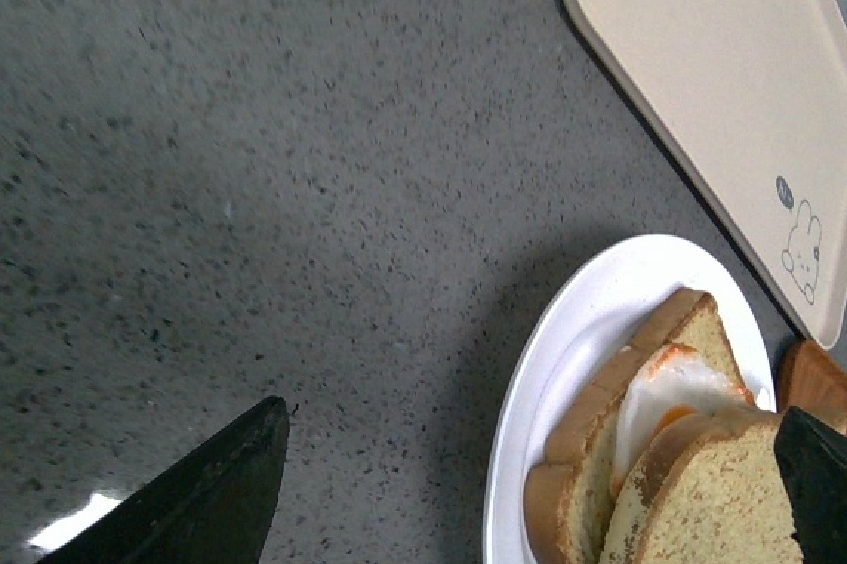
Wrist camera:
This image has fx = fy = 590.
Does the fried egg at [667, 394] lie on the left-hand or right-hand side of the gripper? right
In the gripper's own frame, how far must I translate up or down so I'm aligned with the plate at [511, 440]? 7 cm down
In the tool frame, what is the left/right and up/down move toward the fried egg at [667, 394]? 7 cm right and 9 cm down
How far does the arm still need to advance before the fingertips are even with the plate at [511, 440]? about 7 cm
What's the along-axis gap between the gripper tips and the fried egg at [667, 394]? about 12 cm
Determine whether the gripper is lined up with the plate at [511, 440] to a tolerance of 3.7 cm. no
